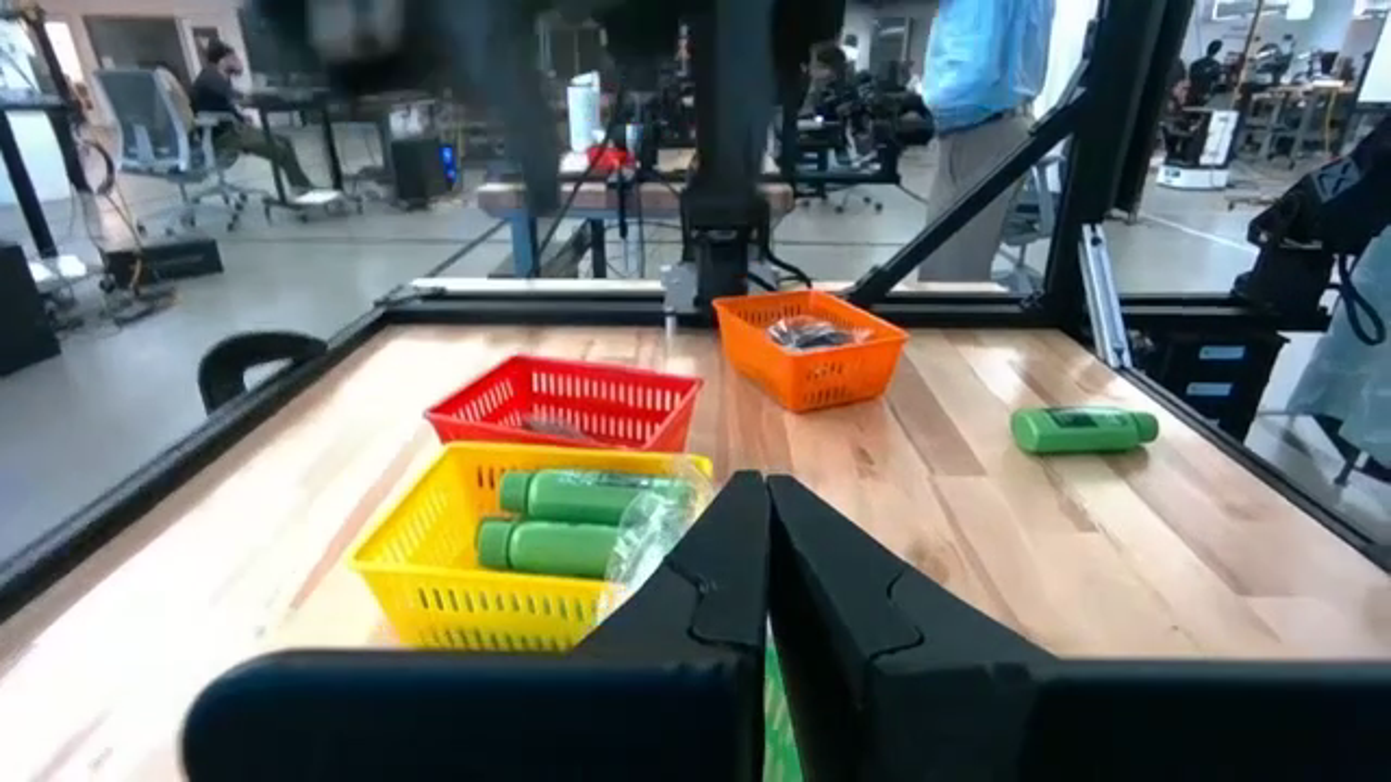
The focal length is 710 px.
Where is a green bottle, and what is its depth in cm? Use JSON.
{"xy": [1055, 431], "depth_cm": 57.2}
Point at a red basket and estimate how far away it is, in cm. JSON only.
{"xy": [624, 405], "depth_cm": 58.5}
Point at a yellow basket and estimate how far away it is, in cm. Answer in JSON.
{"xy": [461, 607], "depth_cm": 36.3}
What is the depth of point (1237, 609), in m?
0.41
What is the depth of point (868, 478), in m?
0.55
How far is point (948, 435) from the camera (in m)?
0.62
